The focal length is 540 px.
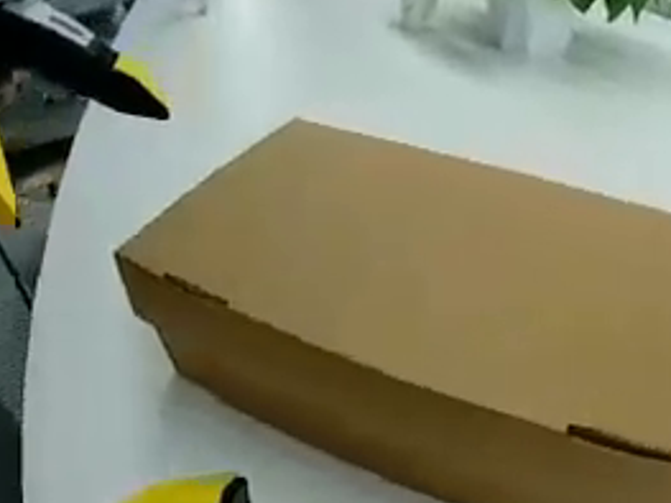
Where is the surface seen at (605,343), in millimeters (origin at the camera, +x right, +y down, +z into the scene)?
(97, 35, 177)

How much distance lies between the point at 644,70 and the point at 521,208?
0.624 meters

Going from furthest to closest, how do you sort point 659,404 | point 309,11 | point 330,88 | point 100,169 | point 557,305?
point 309,11
point 330,88
point 100,169
point 557,305
point 659,404

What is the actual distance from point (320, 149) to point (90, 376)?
19.9 centimetres

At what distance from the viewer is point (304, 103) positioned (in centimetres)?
60.0

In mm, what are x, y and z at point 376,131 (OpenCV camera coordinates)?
(38, -119, 532)

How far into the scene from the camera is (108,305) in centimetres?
35.8

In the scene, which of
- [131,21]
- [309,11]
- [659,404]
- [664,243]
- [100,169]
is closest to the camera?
[659,404]

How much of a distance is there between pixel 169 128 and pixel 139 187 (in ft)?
0.405

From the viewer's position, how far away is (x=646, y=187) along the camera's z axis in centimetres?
41.9

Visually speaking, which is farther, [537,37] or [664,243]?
[537,37]

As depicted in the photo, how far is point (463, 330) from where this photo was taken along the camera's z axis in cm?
19.1

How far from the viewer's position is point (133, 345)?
0.327 meters

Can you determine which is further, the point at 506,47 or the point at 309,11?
the point at 309,11

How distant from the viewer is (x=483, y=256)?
22.4 cm

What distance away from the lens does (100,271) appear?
15.27 inches

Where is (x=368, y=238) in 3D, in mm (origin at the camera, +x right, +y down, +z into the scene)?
(15, -6, 241)

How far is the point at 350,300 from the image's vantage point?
0.210 m

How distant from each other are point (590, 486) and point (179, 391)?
0.731 ft

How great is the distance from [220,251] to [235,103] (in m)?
0.414

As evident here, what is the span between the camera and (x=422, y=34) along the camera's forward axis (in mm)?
819

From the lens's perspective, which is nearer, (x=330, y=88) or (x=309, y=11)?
(x=330, y=88)

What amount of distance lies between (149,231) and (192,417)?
100 millimetres
